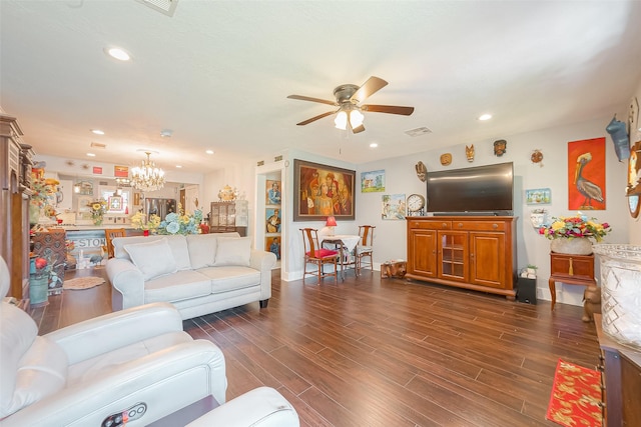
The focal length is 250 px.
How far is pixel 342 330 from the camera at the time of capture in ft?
8.74

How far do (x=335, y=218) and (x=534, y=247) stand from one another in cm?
350

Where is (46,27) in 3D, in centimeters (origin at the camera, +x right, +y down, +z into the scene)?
(-193, -131, 176)

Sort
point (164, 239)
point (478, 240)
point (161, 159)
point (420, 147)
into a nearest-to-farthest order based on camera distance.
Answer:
point (164, 239)
point (478, 240)
point (420, 147)
point (161, 159)

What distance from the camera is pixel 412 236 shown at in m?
4.58

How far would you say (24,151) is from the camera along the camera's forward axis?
10.9 feet

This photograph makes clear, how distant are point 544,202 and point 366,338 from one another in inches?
134

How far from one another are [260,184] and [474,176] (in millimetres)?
4208

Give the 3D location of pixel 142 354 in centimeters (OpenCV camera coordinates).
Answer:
(-93, 74, 130)

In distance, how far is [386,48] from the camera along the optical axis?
193 centimetres

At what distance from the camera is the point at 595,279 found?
3.04 meters

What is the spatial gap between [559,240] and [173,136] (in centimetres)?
580

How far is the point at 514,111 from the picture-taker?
3047 mm

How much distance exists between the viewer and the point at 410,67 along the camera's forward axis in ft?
7.14

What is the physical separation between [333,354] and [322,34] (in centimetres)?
257

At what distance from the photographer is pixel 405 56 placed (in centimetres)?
203

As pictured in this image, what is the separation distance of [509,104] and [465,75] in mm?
1019

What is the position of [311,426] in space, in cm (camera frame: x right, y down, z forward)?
(-5, 124, 145)

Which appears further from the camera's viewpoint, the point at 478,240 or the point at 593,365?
the point at 478,240

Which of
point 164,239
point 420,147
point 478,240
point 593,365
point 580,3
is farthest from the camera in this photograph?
point 420,147

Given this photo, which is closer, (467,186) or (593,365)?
(593,365)

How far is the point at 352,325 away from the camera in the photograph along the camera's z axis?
2785mm

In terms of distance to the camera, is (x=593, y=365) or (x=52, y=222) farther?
(x=52, y=222)
